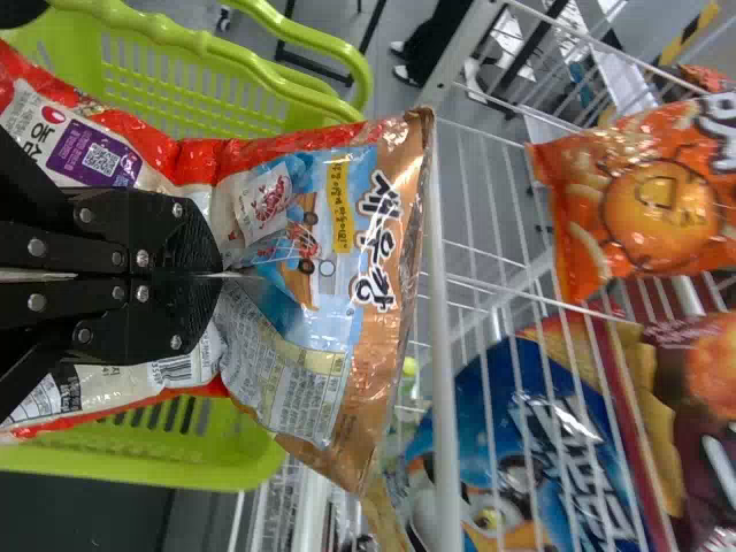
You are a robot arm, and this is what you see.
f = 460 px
**Question:** Which is further into the scene, the point at (x=98, y=257) or the point at (x=380, y=305)? Answer in JSON.
**Answer:** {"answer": "point at (x=380, y=305)"}

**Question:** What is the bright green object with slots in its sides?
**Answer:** It is a plastic basket with a handle.

**Question:** The point at (x=527, y=413) nearer to the lens than the point at (x=214, y=535)? Answer in JSON.
**Answer:** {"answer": true}

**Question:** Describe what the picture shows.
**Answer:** A black gripper holds a shiny snack bag with Korean writing over a green basket, next to a white wire rack holding other colourful snack bags.

**Question:** How far from the camera would you say the point at (x=168, y=283) is? I need it in cm. Answer in JSON.
**Answer:** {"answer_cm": 14.0}

**Question:** Less than 40 centimetres between the lens and the red snack bag located at (x=357, y=390)? Answer in JSON.
**Answer:** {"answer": true}

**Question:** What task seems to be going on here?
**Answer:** Moving snack bags between a basket and a rack

